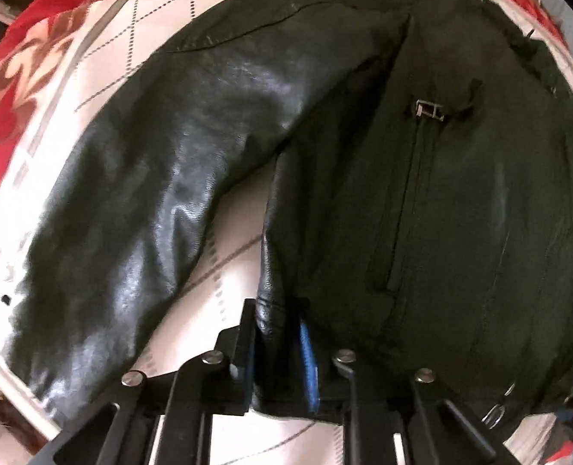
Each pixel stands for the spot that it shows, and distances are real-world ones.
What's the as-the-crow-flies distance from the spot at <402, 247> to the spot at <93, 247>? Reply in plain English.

Around 18.4cm, point to point.

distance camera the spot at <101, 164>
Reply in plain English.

The camera is 12.6cm from the spot at <101, 164>.

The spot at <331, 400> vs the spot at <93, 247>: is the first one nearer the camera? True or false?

true

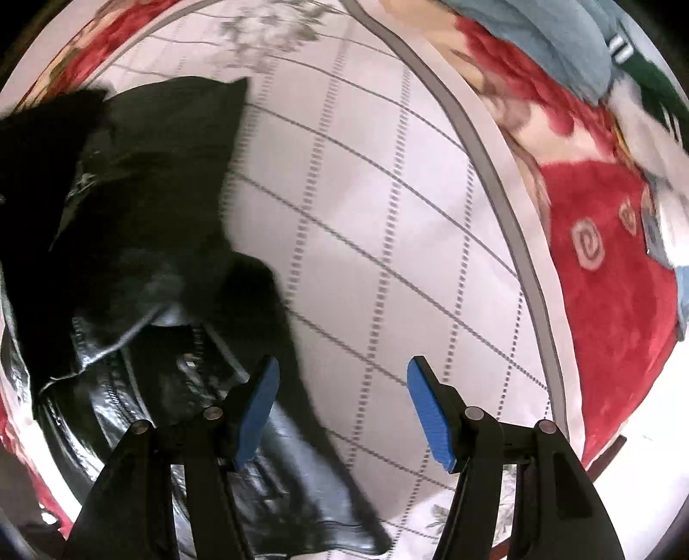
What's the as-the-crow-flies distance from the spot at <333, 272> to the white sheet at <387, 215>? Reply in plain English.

Around 4.9cm, point to point.

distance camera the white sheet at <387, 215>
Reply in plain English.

The camera is 15.7cm from the white sheet at <387, 215>.

